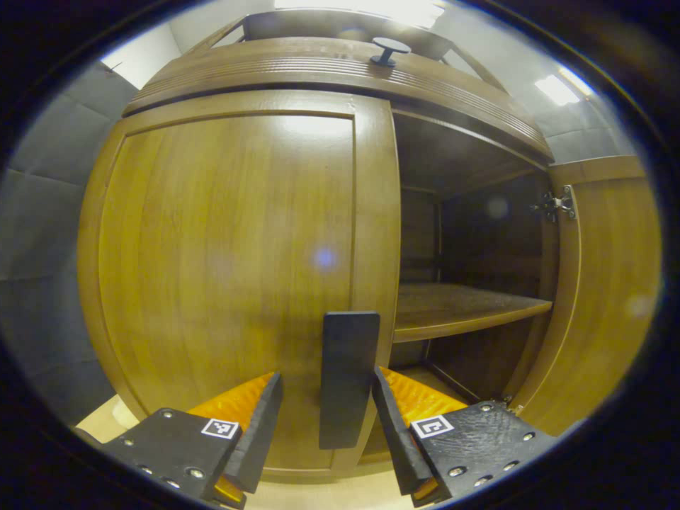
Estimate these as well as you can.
the point at (x=479, y=178) depth = 36.8 cm
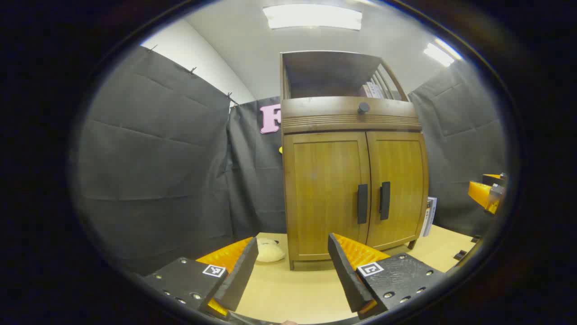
the single round knob @ (x=363, y=108) depth = 26.6 cm
